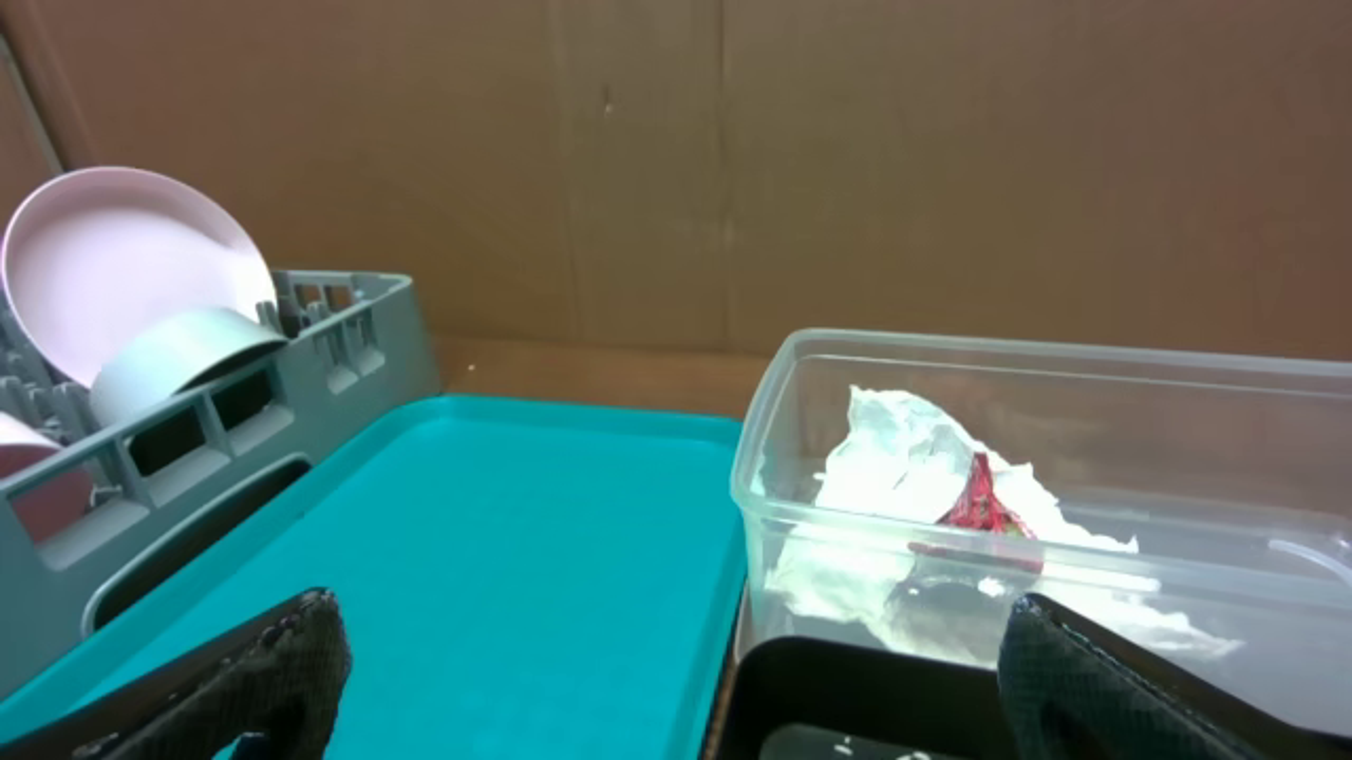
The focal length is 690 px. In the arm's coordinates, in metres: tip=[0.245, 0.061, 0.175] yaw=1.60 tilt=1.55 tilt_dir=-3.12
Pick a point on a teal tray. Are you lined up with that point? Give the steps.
Teal tray: at (514, 528)
Spot straight below the gripper: below the picture
Gap right in the picture ~ -0.104 m
Gap up in the picture ~ 0.266 m
Picture right, in the arm's axes = (cos(yaw), sin(yaw)) = (cos(1.60), sin(1.60)) = (-0.029, 1.000)
Picture up, in the arm's axes = (-sin(yaw), cos(yaw)) = (-1.000, -0.029)
Move = gap right * picture right + gap up * picture up = -0.104 * (-0.029, 1.000) + 0.266 * (-1.000, -0.029) = (-0.263, -0.112) m
New position = tip + move = (0.245, 0.061) + (-0.263, -0.112) = (-0.018, -0.051) m
Length of the move = sqrt((-0.263)**2 + (-0.112)**2) = 0.286 m
Lined up (within 0.02 m)? 0.286 >= 0.02, so no
